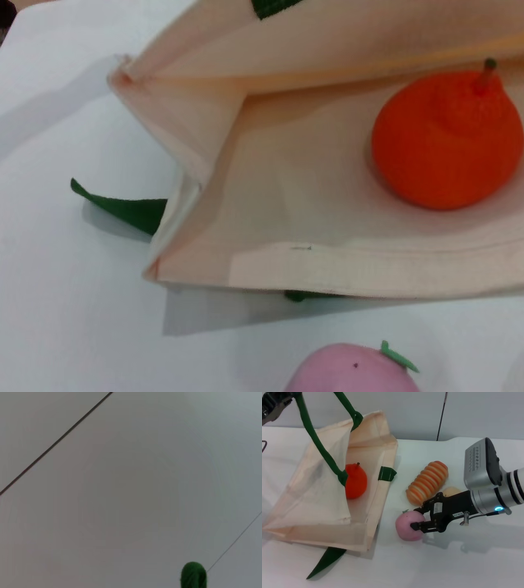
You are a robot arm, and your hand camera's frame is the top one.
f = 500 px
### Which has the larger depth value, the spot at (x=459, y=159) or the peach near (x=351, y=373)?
The spot at (x=459, y=159)

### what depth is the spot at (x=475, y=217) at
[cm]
~29.1 cm

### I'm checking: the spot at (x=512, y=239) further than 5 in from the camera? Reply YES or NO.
YES

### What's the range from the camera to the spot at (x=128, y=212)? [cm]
~32.4 cm

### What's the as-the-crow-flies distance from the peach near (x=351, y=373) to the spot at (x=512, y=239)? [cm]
~14.4 cm

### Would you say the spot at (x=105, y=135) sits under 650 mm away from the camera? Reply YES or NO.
YES

